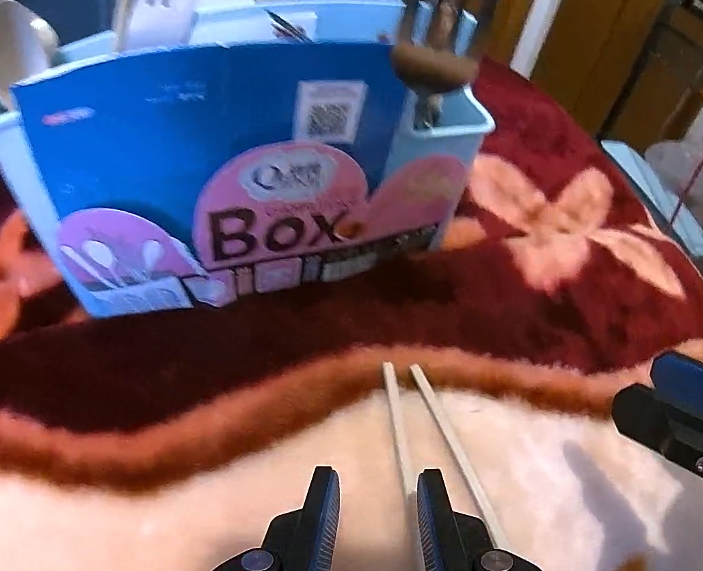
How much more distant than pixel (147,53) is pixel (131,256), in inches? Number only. 2.0
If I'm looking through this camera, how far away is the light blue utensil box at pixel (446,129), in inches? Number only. 6.1
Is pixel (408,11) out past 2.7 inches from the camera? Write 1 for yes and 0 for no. 1
